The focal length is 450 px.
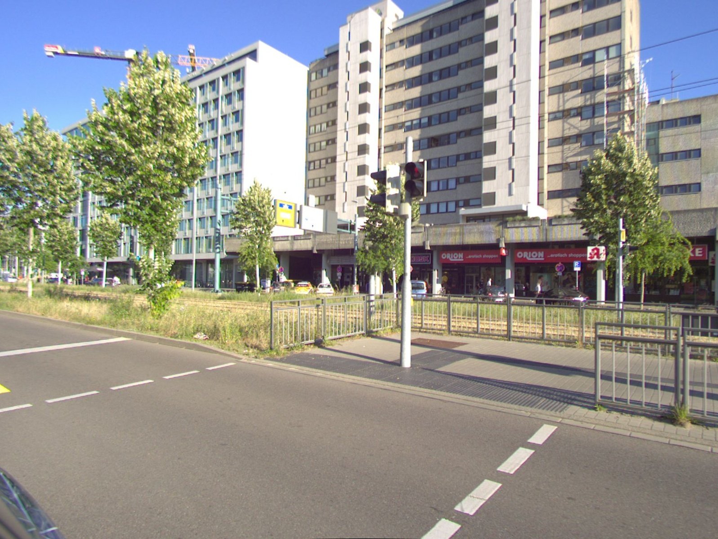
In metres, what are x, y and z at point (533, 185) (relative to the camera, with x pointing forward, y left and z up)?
(47.65, -18.71, 8.73)

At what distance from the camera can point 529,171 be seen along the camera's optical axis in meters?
46.8

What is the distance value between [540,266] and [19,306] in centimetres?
3925

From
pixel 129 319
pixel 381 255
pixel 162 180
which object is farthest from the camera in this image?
pixel 381 255

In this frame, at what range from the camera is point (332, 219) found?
38.7 meters

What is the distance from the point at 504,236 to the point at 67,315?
31.9 meters

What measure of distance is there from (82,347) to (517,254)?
3487cm

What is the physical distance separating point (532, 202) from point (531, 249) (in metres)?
7.07

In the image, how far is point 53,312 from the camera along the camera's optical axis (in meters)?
13.9

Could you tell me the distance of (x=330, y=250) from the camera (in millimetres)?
52837

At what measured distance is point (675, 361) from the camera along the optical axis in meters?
7.60

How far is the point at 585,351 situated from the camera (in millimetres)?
8508

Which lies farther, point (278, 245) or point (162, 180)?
point (278, 245)

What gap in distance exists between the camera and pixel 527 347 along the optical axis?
8986mm

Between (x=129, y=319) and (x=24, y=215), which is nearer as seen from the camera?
(x=129, y=319)

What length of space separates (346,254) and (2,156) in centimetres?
3952

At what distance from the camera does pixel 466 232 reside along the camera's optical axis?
129ft

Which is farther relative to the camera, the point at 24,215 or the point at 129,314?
the point at 24,215

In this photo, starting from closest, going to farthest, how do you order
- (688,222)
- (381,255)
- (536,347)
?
(536,347) < (688,222) < (381,255)

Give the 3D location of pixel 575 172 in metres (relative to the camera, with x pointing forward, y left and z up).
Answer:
(46.15, -22.52, 9.82)

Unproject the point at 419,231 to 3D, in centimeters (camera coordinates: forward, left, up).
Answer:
(4239, -581, 344)

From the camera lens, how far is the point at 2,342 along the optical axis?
9.79 meters

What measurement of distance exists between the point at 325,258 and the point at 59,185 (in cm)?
3443
